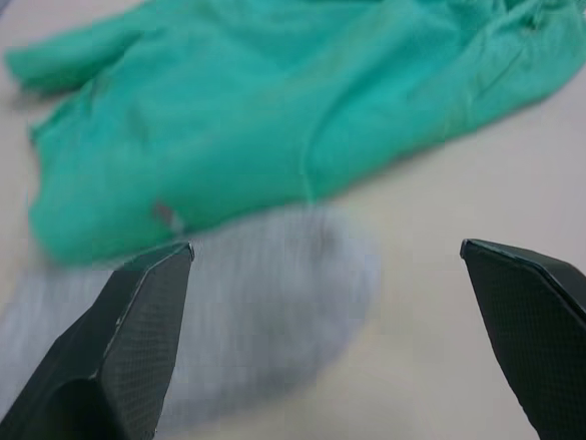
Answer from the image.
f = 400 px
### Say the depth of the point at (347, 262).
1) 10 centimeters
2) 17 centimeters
2

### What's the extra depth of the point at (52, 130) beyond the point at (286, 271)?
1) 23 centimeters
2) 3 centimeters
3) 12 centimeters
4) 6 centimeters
3

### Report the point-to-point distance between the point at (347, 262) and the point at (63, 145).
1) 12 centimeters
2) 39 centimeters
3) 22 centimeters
3

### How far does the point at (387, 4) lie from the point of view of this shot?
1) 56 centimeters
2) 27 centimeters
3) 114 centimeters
2

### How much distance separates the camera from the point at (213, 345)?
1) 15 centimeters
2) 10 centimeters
1

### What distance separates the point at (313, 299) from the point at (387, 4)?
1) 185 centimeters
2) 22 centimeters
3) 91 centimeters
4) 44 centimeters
2

